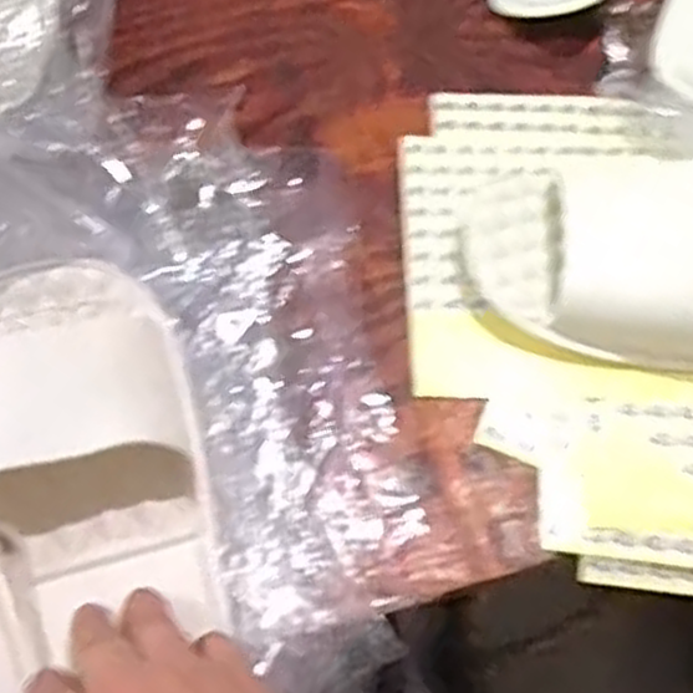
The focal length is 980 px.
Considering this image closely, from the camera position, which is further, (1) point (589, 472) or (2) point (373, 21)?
(2) point (373, 21)

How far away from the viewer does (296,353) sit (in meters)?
0.487

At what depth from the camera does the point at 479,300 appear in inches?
19.72

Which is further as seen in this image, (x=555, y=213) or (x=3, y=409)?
(x=555, y=213)

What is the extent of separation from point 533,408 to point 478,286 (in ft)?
0.215

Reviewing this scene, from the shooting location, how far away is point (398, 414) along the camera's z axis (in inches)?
18.87

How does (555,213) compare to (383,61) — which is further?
(383,61)

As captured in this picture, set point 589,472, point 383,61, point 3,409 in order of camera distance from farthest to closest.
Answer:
point 383,61 → point 589,472 → point 3,409

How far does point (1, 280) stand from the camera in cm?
46.5

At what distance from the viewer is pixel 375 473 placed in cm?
46.6

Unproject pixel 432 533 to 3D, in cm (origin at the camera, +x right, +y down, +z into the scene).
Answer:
(3.8, 8.3, 45.4)

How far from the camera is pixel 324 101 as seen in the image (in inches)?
22.12

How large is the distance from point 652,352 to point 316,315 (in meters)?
0.163

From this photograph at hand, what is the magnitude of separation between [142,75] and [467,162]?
195 mm

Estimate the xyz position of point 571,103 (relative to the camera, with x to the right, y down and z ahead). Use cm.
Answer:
(13.1, -14.3, 57.3)

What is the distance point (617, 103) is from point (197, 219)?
0.254 meters

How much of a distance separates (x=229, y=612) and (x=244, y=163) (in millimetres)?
234

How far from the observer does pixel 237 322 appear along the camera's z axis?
0.492 m

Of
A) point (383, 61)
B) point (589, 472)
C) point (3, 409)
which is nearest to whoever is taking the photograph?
point (3, 409)

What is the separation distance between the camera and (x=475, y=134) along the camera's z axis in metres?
0.556

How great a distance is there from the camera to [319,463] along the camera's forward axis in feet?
1.523

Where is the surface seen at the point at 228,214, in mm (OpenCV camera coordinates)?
(-63, -70, 514)

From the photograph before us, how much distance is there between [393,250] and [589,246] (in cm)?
10.0
